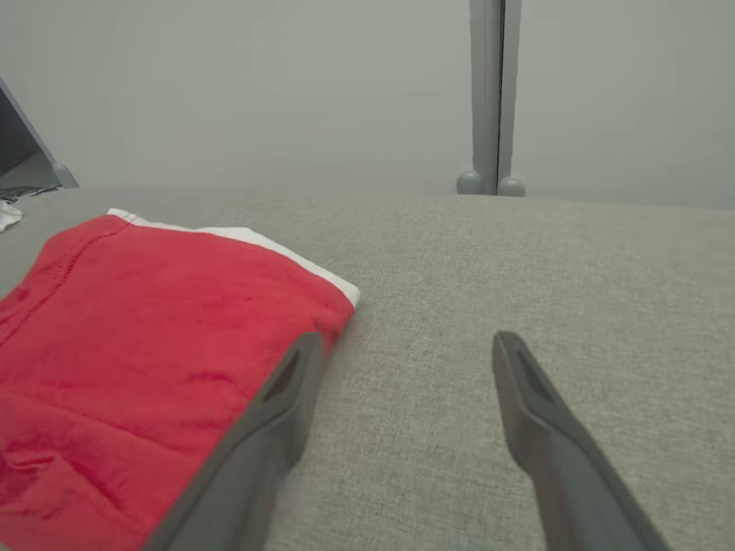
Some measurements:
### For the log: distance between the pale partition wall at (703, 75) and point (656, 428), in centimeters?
48.5 cm

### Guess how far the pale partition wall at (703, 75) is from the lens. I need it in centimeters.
45.0 cm

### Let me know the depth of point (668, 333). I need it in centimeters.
19.5 cm

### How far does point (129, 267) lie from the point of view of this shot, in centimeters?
21.2 cm

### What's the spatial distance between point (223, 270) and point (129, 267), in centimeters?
4.7 cm

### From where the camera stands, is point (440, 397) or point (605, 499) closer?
point (605, 499)

